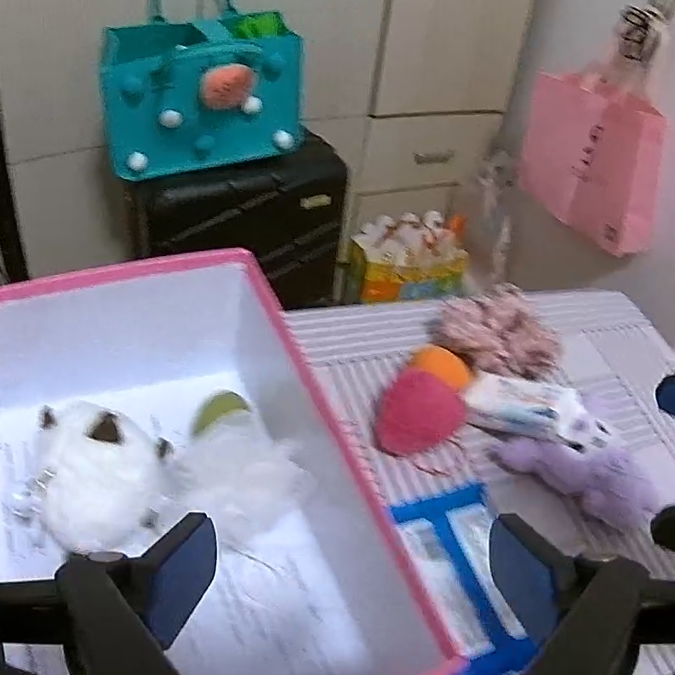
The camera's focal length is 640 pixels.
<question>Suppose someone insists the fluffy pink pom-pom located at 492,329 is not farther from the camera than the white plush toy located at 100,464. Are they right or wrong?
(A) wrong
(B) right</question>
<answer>A</answer>
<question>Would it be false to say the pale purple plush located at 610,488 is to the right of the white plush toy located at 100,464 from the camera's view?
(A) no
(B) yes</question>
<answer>A</answer>
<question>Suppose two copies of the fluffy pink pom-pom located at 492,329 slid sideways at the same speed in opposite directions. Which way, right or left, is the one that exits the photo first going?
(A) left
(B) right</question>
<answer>B</answer>
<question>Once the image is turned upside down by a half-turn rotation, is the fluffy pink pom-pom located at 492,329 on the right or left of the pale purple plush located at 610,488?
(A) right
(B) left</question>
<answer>A</answer>
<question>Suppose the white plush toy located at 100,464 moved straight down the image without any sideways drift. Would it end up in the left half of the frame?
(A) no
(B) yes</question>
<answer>B</answer>
